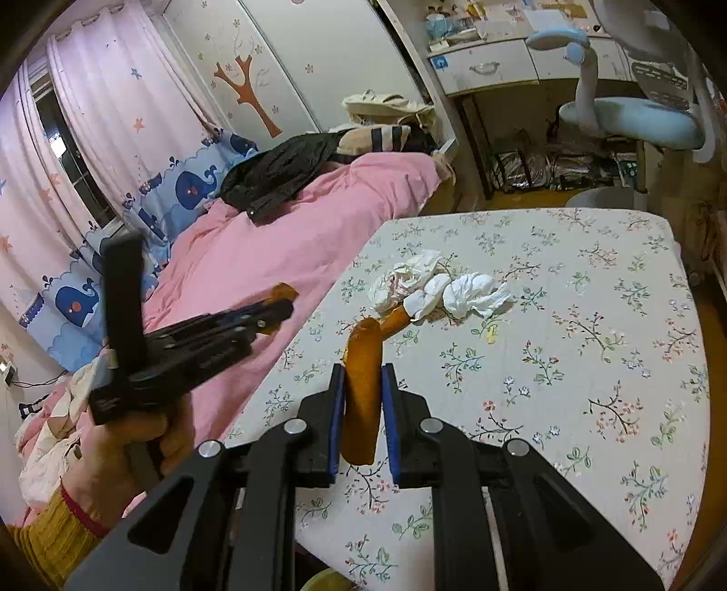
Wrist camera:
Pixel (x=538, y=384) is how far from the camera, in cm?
roughly 19.4 centimeters
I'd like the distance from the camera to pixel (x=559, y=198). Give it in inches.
roughly 40.2 inches
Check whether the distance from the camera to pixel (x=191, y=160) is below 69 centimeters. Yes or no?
no
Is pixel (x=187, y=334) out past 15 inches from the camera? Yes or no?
no
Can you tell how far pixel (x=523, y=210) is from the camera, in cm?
roughly 36.2 centimeters
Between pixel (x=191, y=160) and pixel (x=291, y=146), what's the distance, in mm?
roughly 698 millimeters
